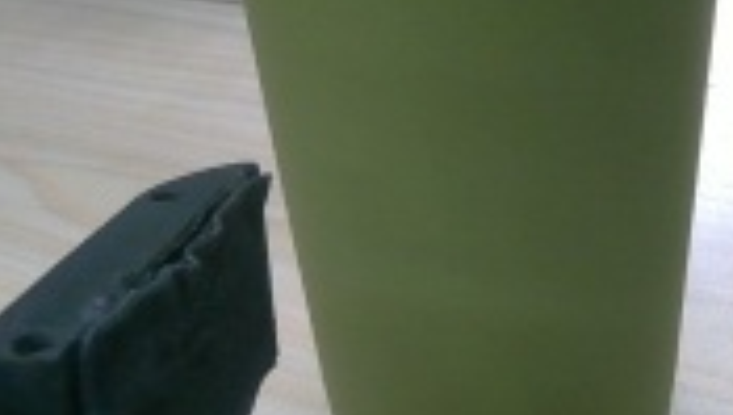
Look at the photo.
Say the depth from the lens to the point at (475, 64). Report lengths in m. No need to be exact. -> The point at (475, 64) appears at a camera distance of 0.11 m.
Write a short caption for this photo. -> A dark gripper finger beside a tapered object on a pale wood-grain surface.
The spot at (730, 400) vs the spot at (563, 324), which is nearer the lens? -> Between the spot at (730, 400) and the spot at (563, 324), the one closer to the camera is the spot at (563, 324).
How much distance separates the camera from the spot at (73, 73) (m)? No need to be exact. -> The photo places the spot at (73, 73) at a depth of 0.35 m.
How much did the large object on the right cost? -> I can't tell its price from the photo.
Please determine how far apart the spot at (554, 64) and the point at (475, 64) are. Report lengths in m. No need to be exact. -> The point at (475, 64) lies at a distance from the spot at (554, 64) of about 0.01 m.
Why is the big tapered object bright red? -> It isn't red; it's green.
